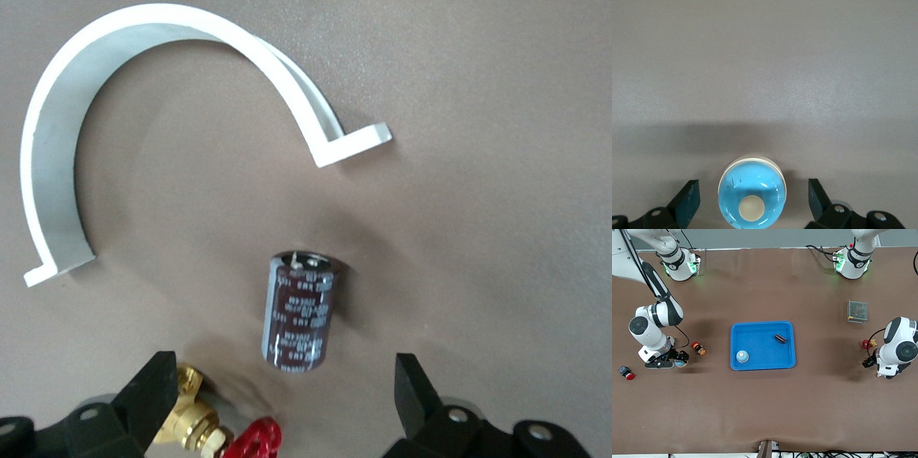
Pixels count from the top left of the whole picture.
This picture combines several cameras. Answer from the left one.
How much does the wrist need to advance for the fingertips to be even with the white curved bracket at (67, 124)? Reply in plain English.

2.9 centimeters from the fingertips.

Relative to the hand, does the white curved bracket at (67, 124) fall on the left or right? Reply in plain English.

My answer: left.

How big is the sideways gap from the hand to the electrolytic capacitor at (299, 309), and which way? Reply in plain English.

Around 0.7 centimeters to the right.

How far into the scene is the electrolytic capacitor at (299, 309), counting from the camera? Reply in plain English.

Depth: 15.3 centimeters.

